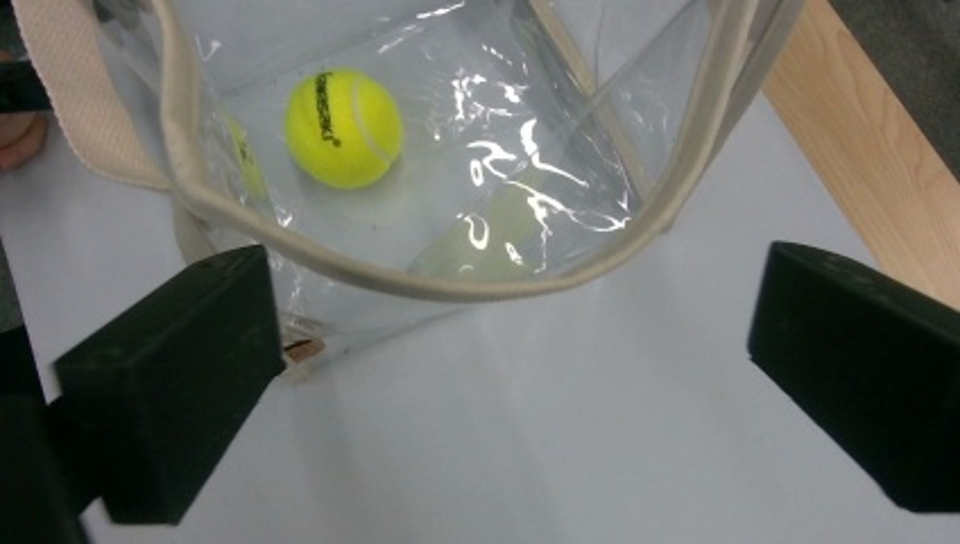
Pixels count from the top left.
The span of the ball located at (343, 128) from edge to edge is 0.065 m.
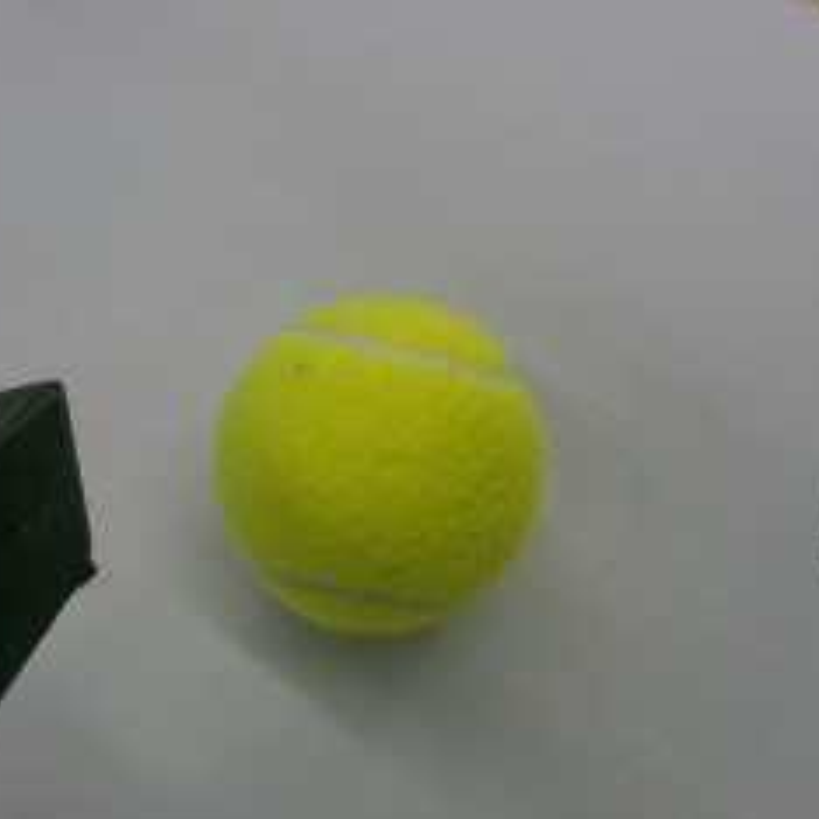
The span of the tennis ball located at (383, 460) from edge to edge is 0.061 m.
